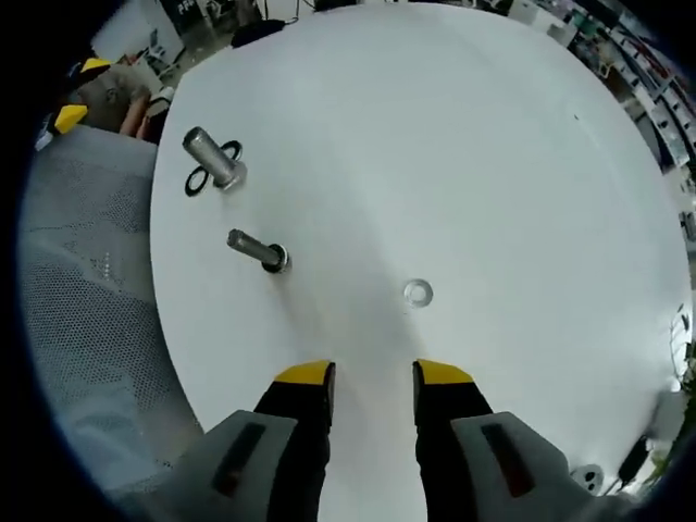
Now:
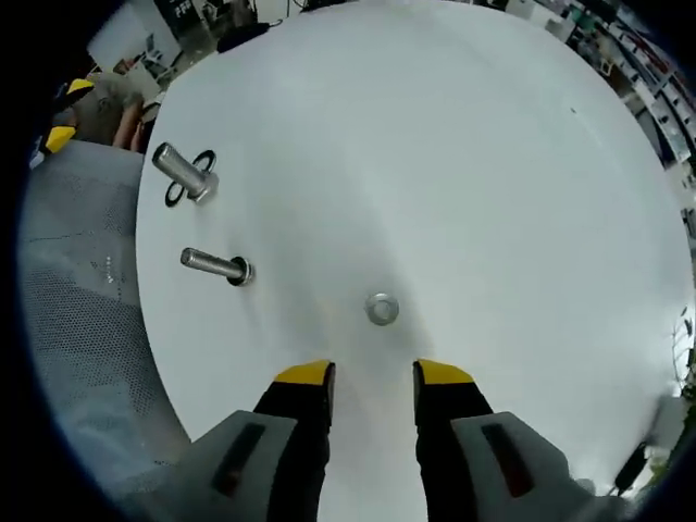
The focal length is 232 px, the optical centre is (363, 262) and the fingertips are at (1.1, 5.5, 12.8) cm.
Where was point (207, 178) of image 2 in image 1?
[235, 167]
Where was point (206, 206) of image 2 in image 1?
[233, 194]
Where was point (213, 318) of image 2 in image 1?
[242, 307]
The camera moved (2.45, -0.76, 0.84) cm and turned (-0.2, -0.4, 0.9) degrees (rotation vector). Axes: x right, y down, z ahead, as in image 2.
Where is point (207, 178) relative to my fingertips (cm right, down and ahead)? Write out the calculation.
In image 1: (235, 167)
Lens distortion: too large to triangulate
Depth by eye ≈ 15.2 cm
Right of the camera ≈ -13.1 cm
Down from the camera ≈ -7.0 cm
From the fingertips = (right, down, depth) - fingertips = (-13.1, -7.0, 15.2) - (1.1, 5.5, 12.8) = (-14.2, -12.5, 2.4) cm
Between the fingers? no
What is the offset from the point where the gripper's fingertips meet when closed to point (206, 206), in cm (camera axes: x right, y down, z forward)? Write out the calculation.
In image 1: (233, 194)
Lens distortion: too large to triangulate
Depth by eye ≈ 16.1 cm
Right of the camera ≈ -13.5 cm
Down from the camera ≈ -4.9 cm
From the fingertips = (right, down, depth) - fingertips = (-13.5, -4.9, 16.1) - (1.1, 5.5, 12.8) = (-14.6, -10.4, 3.3) cm
Between the fingers? no
